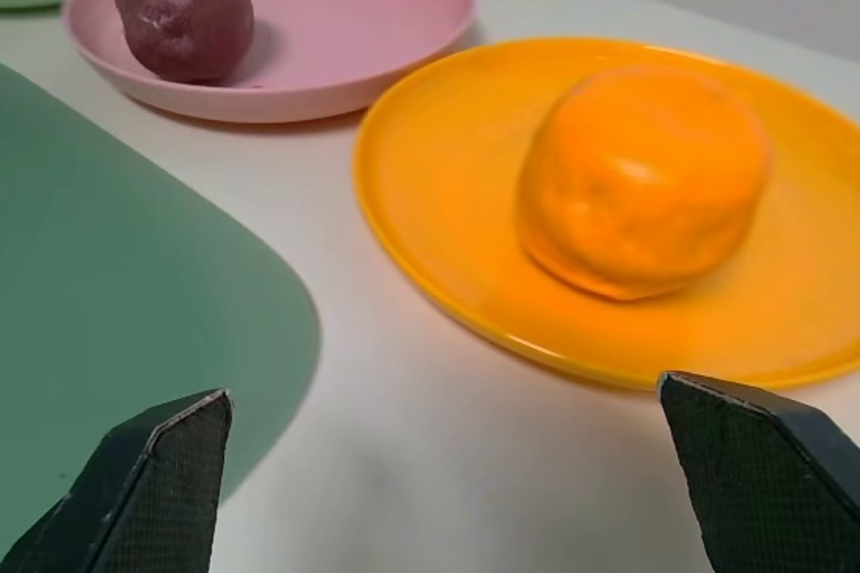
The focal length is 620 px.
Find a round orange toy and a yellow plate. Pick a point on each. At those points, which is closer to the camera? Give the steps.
Round orange toy: at (647, 167), depth ≈ 16.9 cm
Yellow plate: at (795, 313), depth ≈ 20.1 cm
Compare the depths: 16.9 < 20.1
Closer to the camera: round orange toy
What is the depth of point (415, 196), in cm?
23.2
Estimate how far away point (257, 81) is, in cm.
29.6
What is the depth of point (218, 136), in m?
0.272
